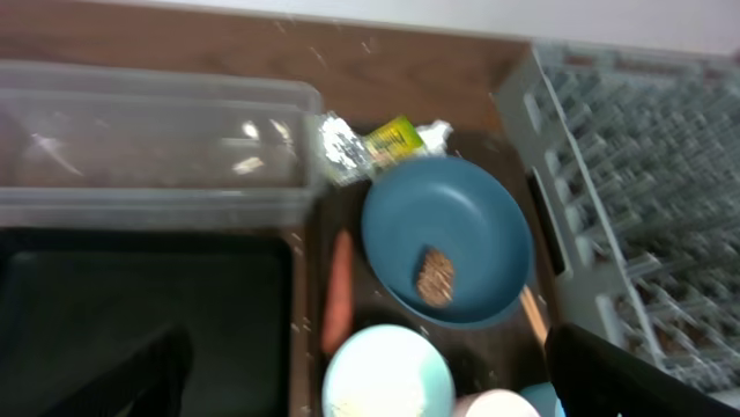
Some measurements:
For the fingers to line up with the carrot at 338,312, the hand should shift 0.03 meters left.
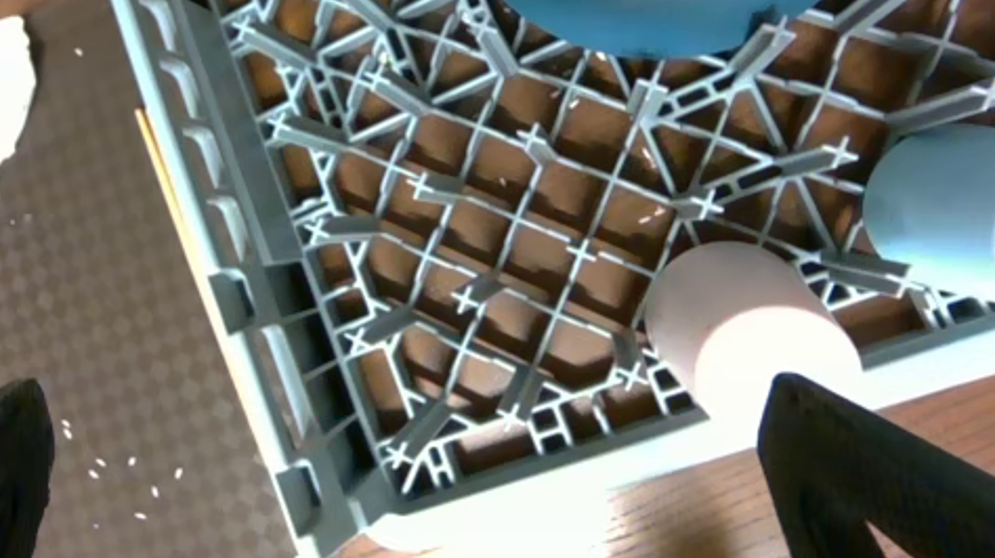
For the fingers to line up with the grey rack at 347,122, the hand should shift 0.04 meters left.
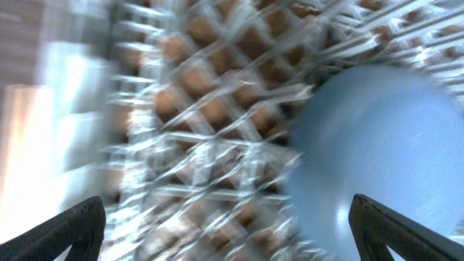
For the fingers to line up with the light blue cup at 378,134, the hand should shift 0.12 meters right.
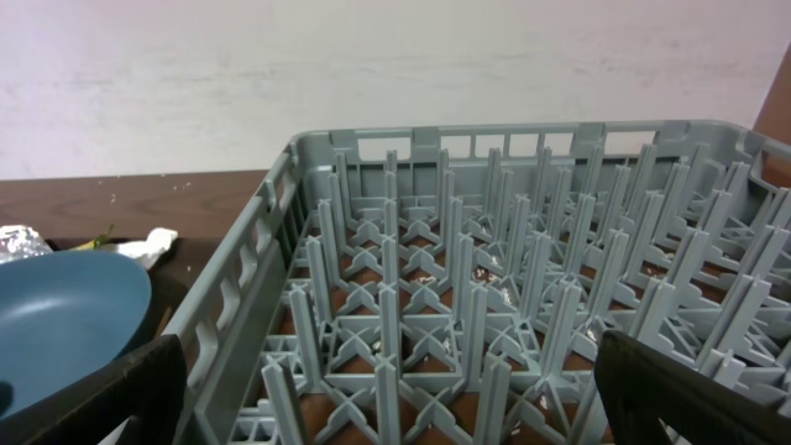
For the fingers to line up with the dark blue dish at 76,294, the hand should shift 0.27 meters left.
